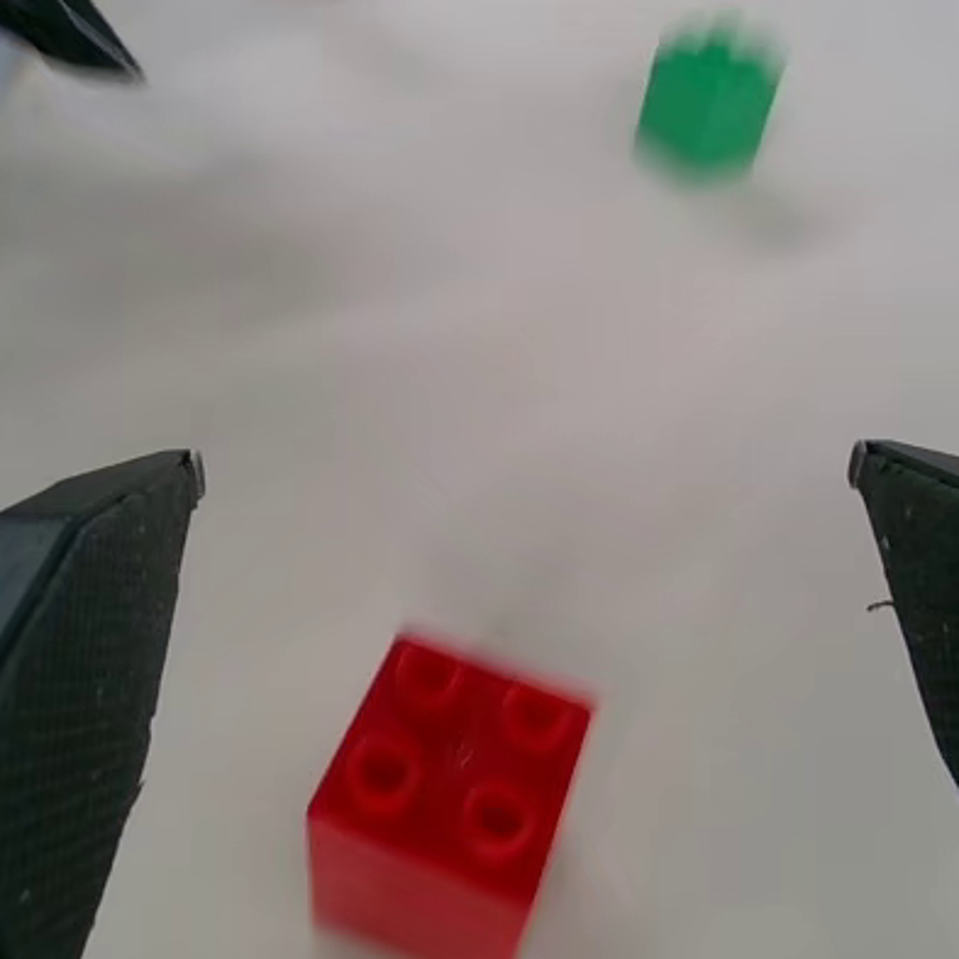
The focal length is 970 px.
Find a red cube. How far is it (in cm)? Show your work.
Location: (450, 799)
Endpoints: (329, 767), (551, 848)
Size in pixels = √((551 - 329)² + (848 - 767)²) = 236 px
Actual size ≈ 3.2 cm
Distance = focal length × actual size / size in pixels = 970 × 3.2 / 236 = 13.2 cm
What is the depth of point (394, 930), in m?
0.141
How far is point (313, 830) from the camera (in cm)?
12.9
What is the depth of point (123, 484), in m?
0.085
